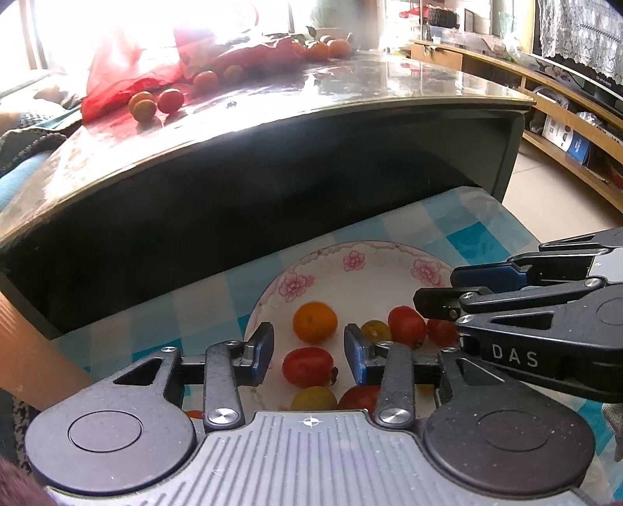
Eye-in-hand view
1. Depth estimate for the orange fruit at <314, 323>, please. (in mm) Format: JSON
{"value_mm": 203}
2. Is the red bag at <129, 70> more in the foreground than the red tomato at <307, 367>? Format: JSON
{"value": false}
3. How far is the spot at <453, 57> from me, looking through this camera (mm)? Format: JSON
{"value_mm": 1086}
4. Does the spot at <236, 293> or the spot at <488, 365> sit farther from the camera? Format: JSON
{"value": "spot at <236, 293>"}
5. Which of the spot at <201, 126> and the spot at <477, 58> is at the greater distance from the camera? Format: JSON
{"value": "spot at <477, 58>"}
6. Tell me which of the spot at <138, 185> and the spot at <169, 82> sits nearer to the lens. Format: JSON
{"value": "spot at <138, 185>"}
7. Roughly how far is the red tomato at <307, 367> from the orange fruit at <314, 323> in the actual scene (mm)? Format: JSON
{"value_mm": 35}
